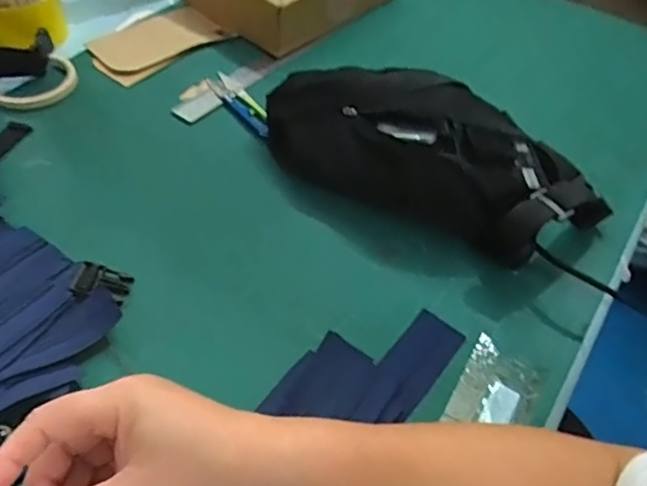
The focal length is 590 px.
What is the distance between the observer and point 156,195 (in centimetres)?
54.0

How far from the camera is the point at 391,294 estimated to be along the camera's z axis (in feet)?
1.55

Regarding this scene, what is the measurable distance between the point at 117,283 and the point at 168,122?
20.2 cm

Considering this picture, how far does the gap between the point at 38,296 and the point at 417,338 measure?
0.28 metres

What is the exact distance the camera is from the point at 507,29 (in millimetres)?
1036

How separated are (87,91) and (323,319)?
36.8 centimetres

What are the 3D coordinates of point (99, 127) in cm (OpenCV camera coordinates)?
(-22.5, -11.6, 58.9)

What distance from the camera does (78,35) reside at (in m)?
0.68

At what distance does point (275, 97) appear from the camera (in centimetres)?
56.2

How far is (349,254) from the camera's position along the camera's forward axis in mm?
496

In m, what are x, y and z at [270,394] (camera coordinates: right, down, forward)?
(-0.038, 0.108, 0.420)

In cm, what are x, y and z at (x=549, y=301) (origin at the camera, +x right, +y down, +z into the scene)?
(18.2, 4.7, 47.3)

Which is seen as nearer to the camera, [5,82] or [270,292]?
[270,292]

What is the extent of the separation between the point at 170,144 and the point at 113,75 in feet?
0.41

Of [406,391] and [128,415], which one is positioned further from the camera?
[406,391]

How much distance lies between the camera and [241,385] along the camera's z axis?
1.389ft

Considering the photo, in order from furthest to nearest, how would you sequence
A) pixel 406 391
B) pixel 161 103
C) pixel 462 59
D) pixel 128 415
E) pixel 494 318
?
pixel 462 59
pixel 161 103
pixel 494 318
pixel 406 391
pixel 128 415

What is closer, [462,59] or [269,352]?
[269,352]

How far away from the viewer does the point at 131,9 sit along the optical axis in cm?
72.3

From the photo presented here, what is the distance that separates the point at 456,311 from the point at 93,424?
0.29 metres

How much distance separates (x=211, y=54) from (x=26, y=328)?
39.2cm

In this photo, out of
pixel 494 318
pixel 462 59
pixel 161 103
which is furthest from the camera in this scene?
pixel 462 59

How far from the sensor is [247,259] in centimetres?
48.6
